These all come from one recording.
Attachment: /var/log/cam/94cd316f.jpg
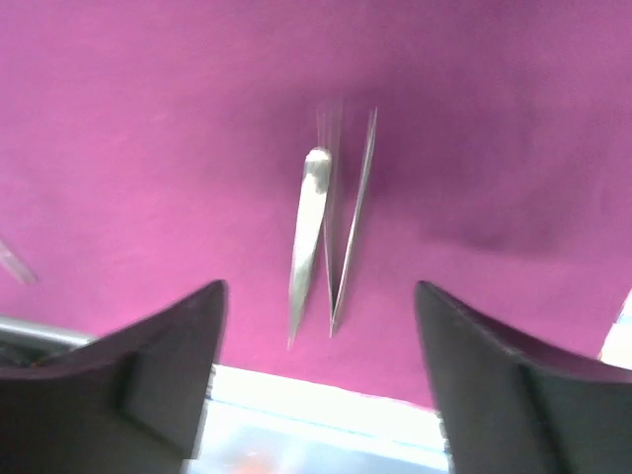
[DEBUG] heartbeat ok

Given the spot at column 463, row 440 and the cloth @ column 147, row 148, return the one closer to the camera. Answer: the spot at column 463, row 440
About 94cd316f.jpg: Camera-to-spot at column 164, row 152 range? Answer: 17.8 centimeters
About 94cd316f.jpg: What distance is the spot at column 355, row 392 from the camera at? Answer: 27.3 centimeters
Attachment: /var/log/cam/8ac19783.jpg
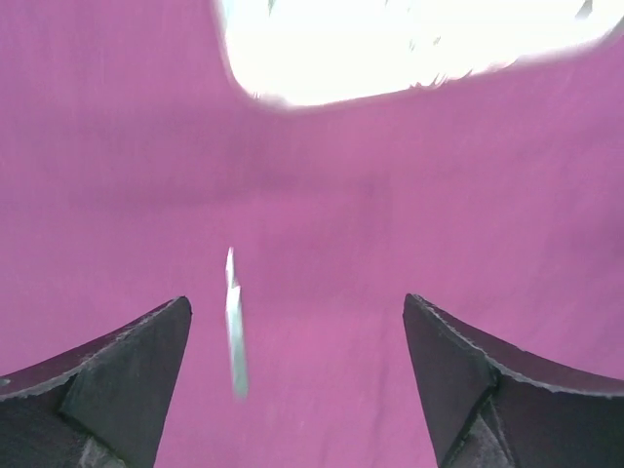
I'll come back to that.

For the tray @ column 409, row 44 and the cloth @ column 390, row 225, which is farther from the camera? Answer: the cloth
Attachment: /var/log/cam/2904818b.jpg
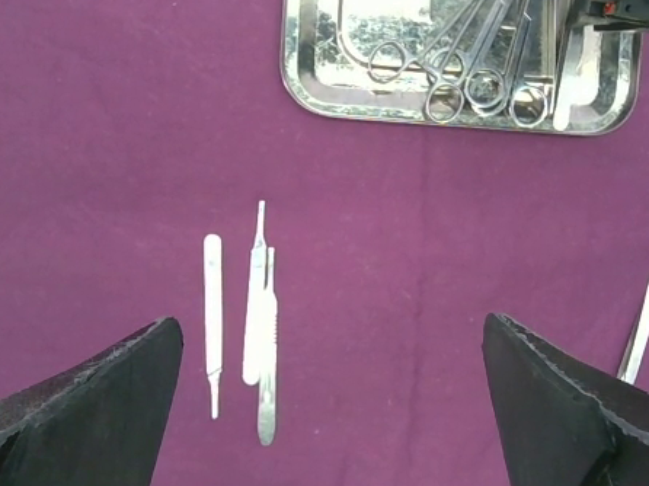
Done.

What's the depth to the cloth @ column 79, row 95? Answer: 37.2 centimeters
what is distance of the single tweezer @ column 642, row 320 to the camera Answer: 39.6 centimeters
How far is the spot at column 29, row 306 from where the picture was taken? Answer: 38.2 centimeters
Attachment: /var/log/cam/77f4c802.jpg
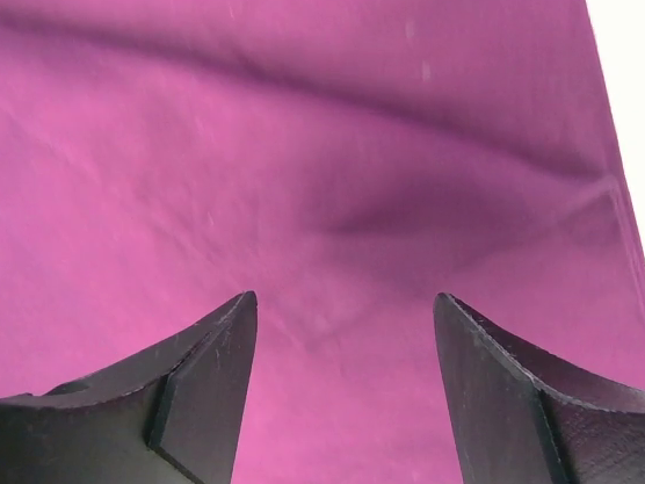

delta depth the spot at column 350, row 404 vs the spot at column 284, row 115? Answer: 5.0 centimeters
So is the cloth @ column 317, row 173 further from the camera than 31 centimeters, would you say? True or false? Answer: false
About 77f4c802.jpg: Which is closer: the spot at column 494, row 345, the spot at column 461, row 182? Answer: the spot at column 494, row 345
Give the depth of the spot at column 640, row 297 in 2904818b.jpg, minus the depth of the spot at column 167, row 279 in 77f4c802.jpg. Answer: 17.9 centimeters
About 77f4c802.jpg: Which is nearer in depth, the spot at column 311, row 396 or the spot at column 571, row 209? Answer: the spot at column 571, row 209
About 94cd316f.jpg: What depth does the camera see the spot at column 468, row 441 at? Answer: 9.5 centimeters
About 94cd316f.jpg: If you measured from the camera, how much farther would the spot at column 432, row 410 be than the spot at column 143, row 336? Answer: 16.9 centimeters
